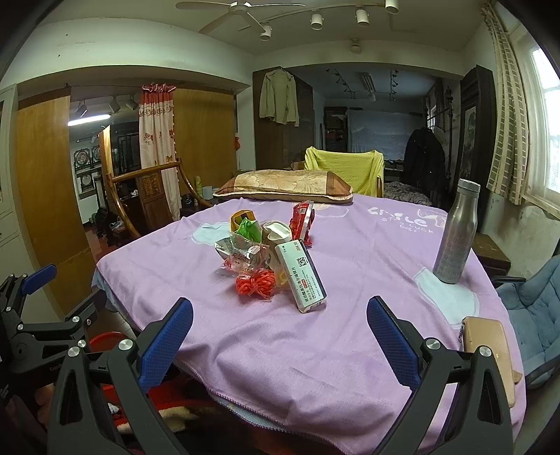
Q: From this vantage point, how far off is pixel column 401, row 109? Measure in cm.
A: 381.4
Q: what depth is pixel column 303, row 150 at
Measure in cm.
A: 311.0
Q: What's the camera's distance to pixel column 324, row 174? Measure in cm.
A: 92.2
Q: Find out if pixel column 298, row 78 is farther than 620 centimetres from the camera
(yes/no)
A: no
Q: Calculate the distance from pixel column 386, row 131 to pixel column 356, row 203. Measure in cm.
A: 469.2
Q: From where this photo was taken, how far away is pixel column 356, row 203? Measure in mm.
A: 851
